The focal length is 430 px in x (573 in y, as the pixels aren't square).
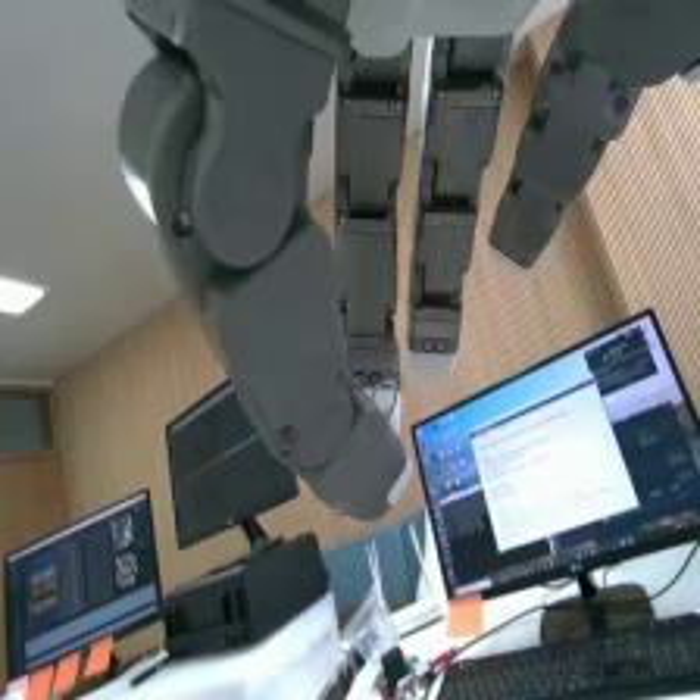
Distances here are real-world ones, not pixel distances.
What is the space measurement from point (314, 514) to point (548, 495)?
228.2 cm

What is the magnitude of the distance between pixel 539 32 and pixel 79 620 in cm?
301.3

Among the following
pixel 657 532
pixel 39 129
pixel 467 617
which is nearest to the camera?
pixel 657 532

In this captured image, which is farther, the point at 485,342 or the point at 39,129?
the point at 485,342

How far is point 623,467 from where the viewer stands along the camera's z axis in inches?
32.32

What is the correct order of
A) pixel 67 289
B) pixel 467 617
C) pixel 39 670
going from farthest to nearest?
1. pixel 67 289
2. pixel 39 670
3. pixel 467 617

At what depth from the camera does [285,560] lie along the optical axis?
114.3 centimetres

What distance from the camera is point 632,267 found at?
217.1 centimetres

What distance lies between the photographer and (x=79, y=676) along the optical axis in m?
1.336

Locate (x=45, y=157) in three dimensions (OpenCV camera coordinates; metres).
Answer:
(-1.538, -0.717, 2.110)

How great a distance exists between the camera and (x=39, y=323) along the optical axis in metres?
3.257

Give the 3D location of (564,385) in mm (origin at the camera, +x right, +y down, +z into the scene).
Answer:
(440, 59, 897)

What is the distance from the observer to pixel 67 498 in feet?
12.892

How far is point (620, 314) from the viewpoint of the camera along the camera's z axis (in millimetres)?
2307

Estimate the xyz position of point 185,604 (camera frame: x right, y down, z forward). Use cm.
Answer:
(-46.1, 52.7, 116.2)

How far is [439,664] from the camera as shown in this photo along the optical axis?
3.015ft

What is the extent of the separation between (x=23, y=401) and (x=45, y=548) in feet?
10.577

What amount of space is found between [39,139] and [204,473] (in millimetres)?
1620

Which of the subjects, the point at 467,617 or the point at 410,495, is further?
the point at 410,495

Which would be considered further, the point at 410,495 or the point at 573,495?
the point at 410,495

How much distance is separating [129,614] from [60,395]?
337.8cm

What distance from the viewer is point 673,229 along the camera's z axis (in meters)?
2.123

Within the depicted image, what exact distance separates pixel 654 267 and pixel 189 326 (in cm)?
313.4
